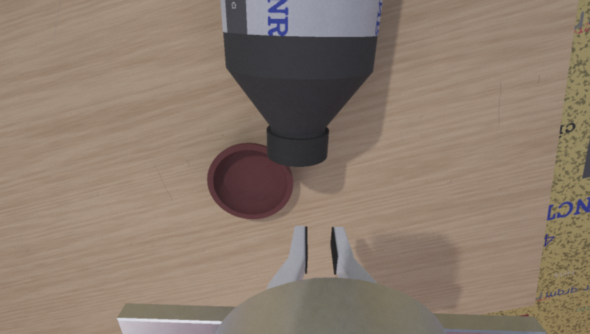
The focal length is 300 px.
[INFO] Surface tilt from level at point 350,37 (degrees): 32 degrees
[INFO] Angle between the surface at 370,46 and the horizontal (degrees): 55 degrees
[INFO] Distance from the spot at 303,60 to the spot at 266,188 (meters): 0.106 m
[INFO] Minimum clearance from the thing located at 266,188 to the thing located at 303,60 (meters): 0.012 m
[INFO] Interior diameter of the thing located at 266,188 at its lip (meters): 0.045 m
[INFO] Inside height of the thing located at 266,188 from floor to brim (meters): 0.009 m
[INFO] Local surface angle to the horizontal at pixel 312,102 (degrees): 36 degrees
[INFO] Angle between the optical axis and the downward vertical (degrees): 26 degrees
